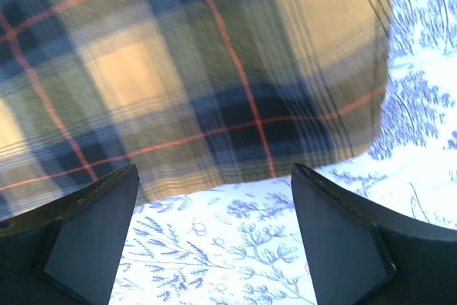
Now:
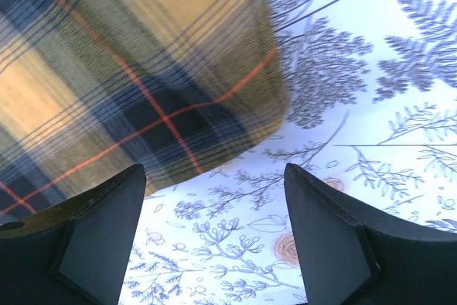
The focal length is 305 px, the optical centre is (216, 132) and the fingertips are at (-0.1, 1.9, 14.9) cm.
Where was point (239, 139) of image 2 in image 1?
[322, 154]
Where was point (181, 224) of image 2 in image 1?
[228, 221]
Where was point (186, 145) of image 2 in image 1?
[268, 149]
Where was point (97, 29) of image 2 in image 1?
[234, 32]
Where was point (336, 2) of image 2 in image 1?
[438, 61]
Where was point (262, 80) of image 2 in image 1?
[366, 109]
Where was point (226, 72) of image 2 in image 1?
[337, 96]
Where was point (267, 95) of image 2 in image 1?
[365, 123]
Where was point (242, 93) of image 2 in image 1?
[345, 116]
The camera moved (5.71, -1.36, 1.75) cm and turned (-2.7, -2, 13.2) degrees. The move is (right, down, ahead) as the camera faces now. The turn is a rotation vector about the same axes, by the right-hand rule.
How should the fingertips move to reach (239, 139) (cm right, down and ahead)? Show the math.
Same point in image 1: (322, 154)
Lens distortion: small
Corrected for the turn = (322, 154) rotated by (2.7, 2, -13.2) degrees = (335, 114)
Parallax in x = 335 - 239 = 96 px
Pixels from centre = 335 - 216 = 119 px
Depth = (focal length * move right - pixels from centre * move ahead) / parallax = (305 * 5.71 - 119 * 1.75) / 96 = (1741.55 - 208.25) / 96 = 1533.3 / 96 = 16.0 cm
Right of the camera = (x - centre x) * depth / focal length = (239 - 216) * 16.0 / 305 = 1.2 cm
Down from the camera = (y - centre y) * depth / focal length = (139 - 132) * 16.0 / 305 = 0.4 cm
Offset = (right, down, depth) - fingertips = (1.2, 0.4, 16.0) - (-0.1, 1.9, 14.9) = (1.3, -1.5, 1.1) cm
Between the fingers? no
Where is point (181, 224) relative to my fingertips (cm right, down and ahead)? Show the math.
Same point in image 1: (228, 221)
Lens distortion: small
Corrected for the turn = (228, 221) rotated by (2.7, 2, -13.2) degrees = (257, 200)
Parallax in x = 257 - 181 = 76 px
Pixels from centre = 257 - 216 = 41 px
Depth = (focal length * move right - pixels from centre * move ahead) / parallax = (305 * 5.71 - 41 * 1.75) / 76 = (1741.55 - 71.75) / 76 = 1669.8 / 76 = 22.0 cm
Right of the camera = (x - centre x) * depth / focal length = (181 - 216) * 22.0 / 305 = -2.5 cm
Down from the camera = (y - centre y) * depth / focal length = (224 - 132) * 22.0 / 305 = 6.6 cm
Offset = (right, down, depth) - fingertips = (-2.5, 6.6, 22.0) - (-0.1, 1.9, 14.9) = (-2.4, 4.7, 7.1) cm
Between the fingers? no
